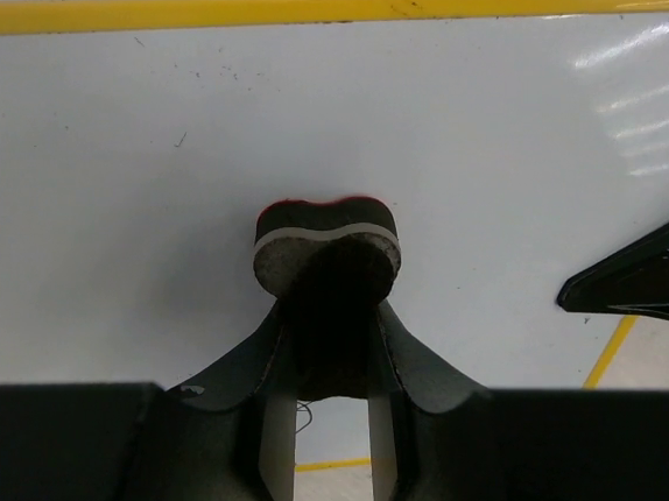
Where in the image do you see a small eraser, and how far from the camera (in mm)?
(325,234), 114 mm

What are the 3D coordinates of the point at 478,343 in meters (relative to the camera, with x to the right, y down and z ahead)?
(0.058, 0.037, 0.183)

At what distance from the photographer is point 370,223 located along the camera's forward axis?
0.119 metres

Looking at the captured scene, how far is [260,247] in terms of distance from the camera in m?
0.114

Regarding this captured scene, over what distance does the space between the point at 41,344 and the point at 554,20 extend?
17.9cm

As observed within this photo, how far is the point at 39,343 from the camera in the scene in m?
0.152

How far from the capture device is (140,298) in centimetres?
14.6

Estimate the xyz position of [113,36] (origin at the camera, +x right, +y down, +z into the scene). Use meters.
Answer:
(-0.051, -0.049, 0.104)

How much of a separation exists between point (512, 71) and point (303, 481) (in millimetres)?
228

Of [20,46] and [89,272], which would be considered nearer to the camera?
[20,46]

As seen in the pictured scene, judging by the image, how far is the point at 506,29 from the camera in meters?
0.108

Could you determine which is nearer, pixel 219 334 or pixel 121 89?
pixel 121 89

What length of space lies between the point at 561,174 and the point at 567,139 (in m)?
0.012

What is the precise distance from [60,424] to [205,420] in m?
0.014

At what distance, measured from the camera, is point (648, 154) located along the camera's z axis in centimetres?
13.4

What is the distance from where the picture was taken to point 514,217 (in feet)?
0.470

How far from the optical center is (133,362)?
0.532 feet

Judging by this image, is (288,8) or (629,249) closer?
(288,8)
